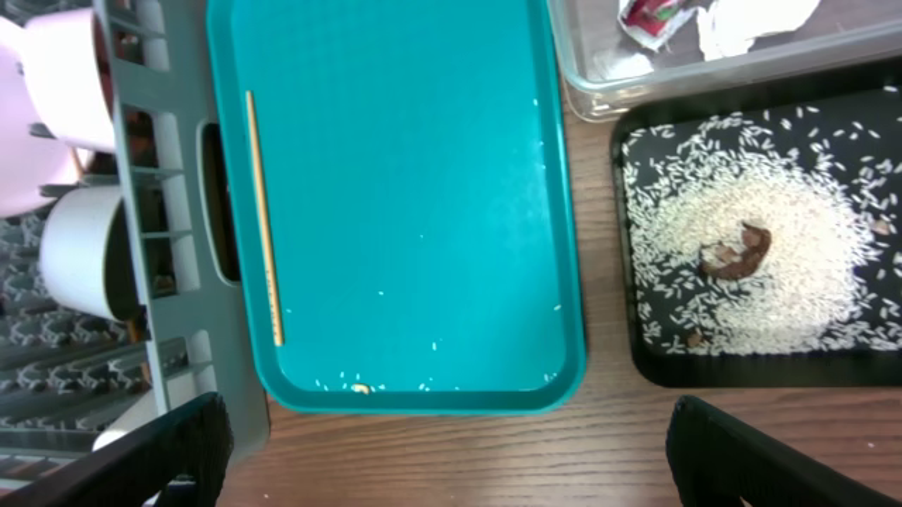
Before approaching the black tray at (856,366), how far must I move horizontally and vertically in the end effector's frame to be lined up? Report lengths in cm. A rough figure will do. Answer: 26 centimetres to the right; 12 centimetres down.
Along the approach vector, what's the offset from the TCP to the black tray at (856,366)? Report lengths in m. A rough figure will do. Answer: 0.17 metres.
